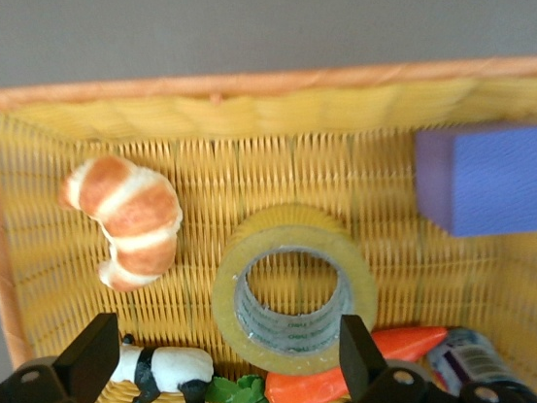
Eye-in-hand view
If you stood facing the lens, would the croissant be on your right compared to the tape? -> yes
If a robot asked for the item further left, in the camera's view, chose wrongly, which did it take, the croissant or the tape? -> the tape
